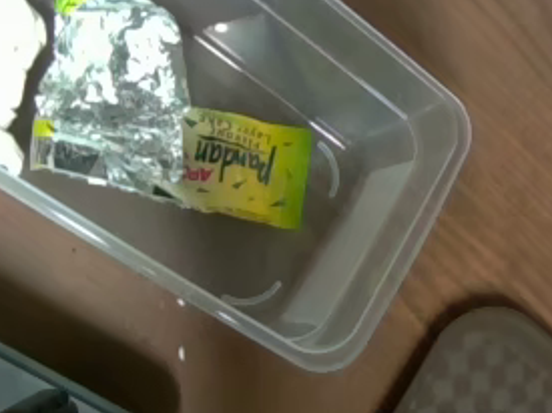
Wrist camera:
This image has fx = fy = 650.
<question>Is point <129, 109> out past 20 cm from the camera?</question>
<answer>Yes</answer>
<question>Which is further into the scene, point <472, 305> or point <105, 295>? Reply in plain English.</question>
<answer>Point <472, 305> is further.</answer>
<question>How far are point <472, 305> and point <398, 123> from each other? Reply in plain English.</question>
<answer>I get 13.3 cm.</answer>
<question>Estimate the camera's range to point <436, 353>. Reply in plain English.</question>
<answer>It's roughly 36.0 cm from the lens.</answer>
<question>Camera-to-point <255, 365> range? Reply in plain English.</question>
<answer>33.8 cm or so.</answer>
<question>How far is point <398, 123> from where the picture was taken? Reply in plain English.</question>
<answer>31.0 cm from the camera.</answer>
